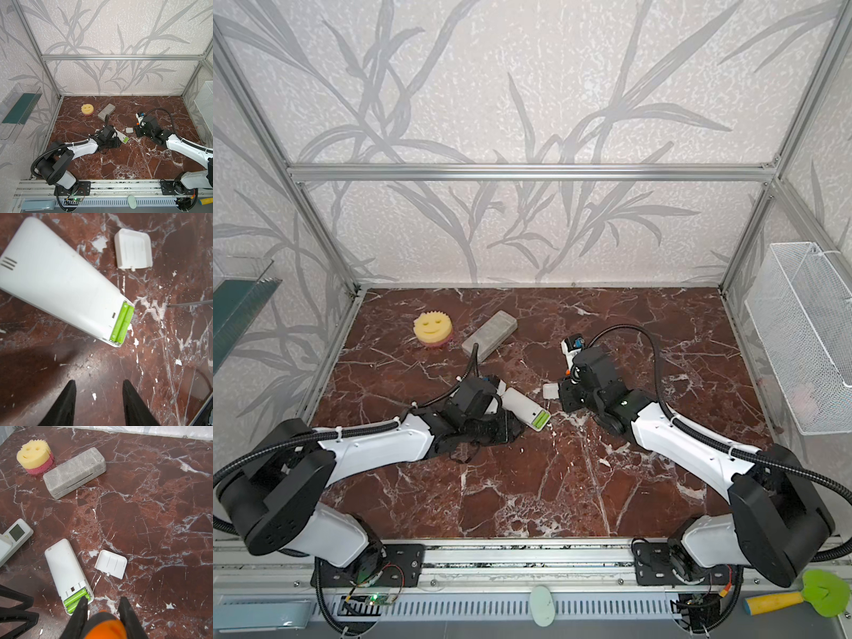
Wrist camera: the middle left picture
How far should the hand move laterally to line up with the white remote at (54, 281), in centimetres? Left: 3.3 centimetres
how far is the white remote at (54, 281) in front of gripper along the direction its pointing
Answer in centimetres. 3.3 centimetres
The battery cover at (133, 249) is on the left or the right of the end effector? Right
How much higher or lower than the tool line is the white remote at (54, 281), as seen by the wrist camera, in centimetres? Up: 7.1 centimetres
